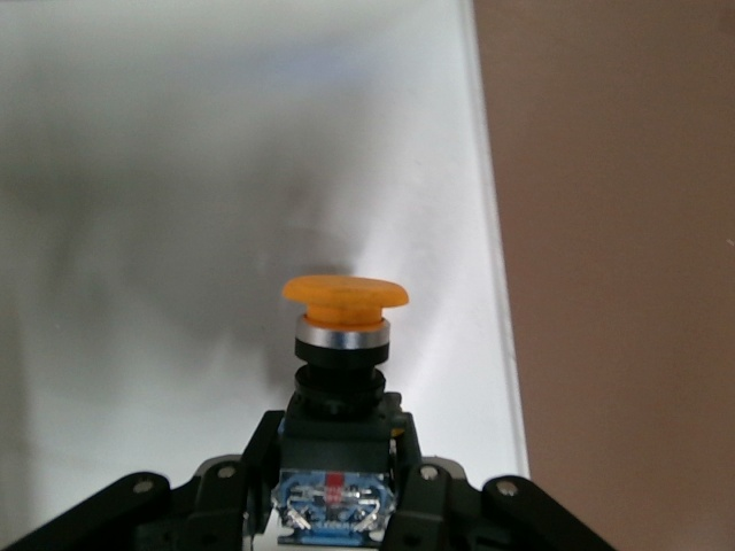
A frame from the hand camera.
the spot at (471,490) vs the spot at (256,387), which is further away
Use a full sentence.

Of the spot at (471,490) and the spot at (256,387), the one sitting further away is the spot at (256,387).

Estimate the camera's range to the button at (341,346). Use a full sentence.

The button at (341,346) sits 139 mm from the camera.

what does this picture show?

it shows a black gripper holding an orange-topped push button switch in front of a white surface with a brown area to the right.

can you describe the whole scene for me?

a black gripper is holding a push button switch with an orange mushroom-shaped cap, a silver ring and a clear bluish block at its base. behind it is a shiny white surface with blurry grey shadows or reflections. a plain brown area fills the right side.

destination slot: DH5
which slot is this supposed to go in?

slot DH5

